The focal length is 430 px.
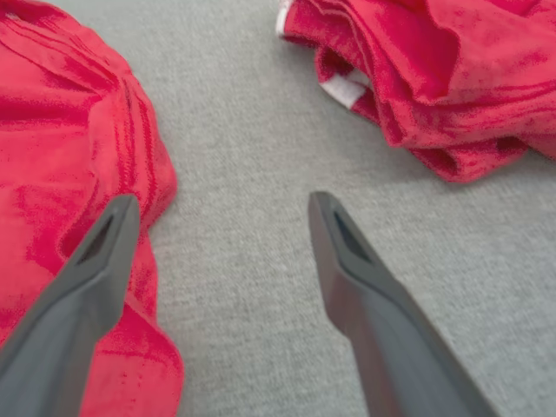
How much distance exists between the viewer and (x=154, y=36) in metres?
0.261

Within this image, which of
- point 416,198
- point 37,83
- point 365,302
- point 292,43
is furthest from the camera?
point 292,43

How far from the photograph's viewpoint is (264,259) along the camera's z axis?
168 millimetres

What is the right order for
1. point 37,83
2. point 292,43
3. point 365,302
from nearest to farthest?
point 365,302
point 37,83
point 292,43

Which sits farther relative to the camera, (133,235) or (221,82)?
(221,82)

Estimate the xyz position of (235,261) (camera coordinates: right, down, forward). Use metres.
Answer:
(-0.016, 0.021, 0.167)

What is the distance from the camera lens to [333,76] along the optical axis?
217 millimetres

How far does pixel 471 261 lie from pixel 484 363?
0.122 feet

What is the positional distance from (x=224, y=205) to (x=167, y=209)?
24 millimetres

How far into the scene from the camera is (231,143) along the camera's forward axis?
0.663 feet

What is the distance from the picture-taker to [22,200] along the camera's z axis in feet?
0.493

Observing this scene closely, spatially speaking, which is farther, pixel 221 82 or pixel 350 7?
pixel 221 82

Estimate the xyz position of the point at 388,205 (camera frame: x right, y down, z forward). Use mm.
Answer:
(45, -2, 186)

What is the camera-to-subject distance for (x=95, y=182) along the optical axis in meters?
0.152

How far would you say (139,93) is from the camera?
0.684 feet

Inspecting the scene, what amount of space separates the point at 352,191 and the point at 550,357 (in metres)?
0.086

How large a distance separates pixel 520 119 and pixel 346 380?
0.112 meters

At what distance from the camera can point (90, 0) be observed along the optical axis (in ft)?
1.005

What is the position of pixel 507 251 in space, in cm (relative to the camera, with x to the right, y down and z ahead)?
(8.5, 1.6, 17.8)

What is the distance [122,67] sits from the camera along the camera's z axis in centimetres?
23.3

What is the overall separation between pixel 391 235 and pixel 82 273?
0.128 m

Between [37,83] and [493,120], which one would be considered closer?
[493,120]

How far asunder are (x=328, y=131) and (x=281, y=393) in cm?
11.9
